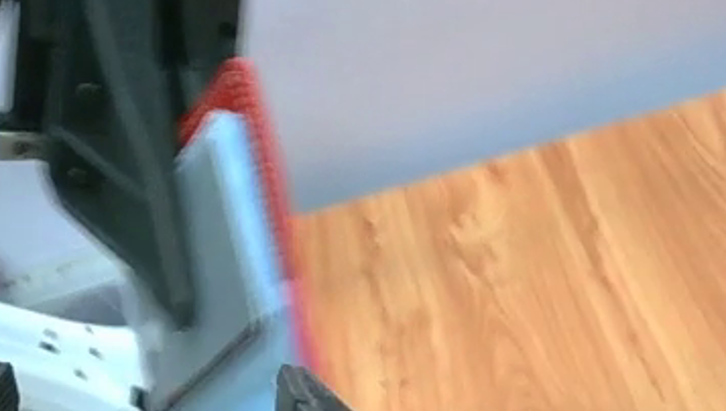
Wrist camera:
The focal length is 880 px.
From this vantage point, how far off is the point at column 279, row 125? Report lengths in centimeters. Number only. 81.0
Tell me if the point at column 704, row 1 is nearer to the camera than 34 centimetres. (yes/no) no
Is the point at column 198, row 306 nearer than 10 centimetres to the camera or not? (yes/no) no
